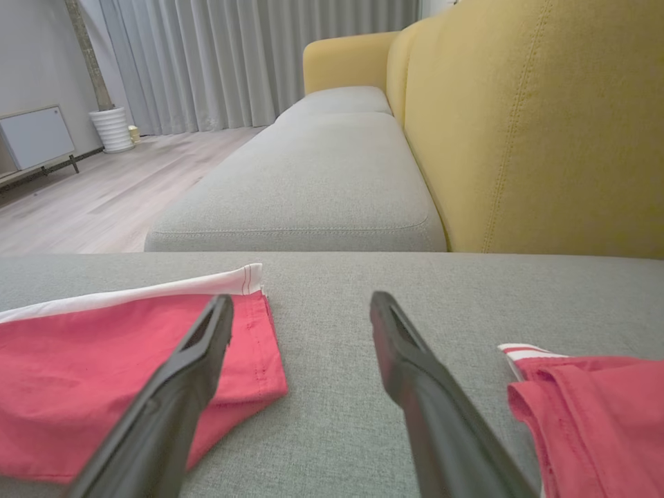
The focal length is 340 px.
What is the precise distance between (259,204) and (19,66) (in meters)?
3.101

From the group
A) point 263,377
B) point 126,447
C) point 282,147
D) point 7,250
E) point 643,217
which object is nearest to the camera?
point 126,447

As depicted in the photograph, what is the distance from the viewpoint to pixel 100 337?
0.252 meters

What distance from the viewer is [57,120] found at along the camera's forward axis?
2.288m

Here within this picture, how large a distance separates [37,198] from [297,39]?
2639mm

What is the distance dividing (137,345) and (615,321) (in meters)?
0.380

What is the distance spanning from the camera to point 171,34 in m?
3.364

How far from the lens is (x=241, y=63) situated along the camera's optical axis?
11.367 ft

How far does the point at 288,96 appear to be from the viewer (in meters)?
3.588

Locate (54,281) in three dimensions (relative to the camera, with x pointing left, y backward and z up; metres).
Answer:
(0.346, -0.386, -0.039)

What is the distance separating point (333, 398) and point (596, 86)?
433mm

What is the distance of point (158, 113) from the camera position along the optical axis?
3.719 meters

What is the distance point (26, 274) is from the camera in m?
0.414

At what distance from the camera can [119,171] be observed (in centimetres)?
242.9

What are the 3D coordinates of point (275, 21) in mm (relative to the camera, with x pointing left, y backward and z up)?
(534, -3290, 2129)

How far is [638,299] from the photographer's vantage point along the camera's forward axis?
0.318 metres

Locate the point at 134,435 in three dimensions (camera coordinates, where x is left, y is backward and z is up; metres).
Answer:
(0.036, -0.056, -0.034)

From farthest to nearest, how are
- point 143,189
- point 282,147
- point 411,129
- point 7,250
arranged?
point 143,189 > point 7,250 > point 411,129 > point 282,147

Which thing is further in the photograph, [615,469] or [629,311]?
[629,311]

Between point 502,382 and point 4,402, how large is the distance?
312 mm

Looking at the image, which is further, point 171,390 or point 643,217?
point 643,217

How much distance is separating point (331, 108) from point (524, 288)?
1.507 meters

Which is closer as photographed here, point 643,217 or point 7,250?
point 643,217
